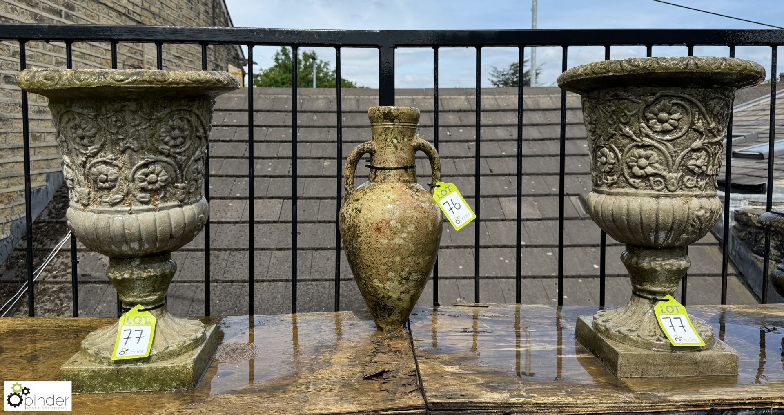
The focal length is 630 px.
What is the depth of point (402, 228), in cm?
135.2
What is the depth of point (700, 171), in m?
1.236
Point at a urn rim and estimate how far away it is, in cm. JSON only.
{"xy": [125, 82], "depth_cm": 110.9}
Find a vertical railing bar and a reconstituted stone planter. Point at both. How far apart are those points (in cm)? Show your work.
Vertical railing bar: at (26, 181), depth ≈ 160.4 cm
Reconstituted stone planter: at (135, 203), depth ≈ 119.3 cm
Gap across the image ≈ 44.6 cm
Depth gap = 160.4 - 119.3 = 41.1 cm
Total distance = √(gap across the image² + depth gap²) = √(44.6² + 41.1²) = 60.6 cm
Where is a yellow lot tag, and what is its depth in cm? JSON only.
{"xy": [134, 335], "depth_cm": 121.8}
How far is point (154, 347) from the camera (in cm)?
122.5
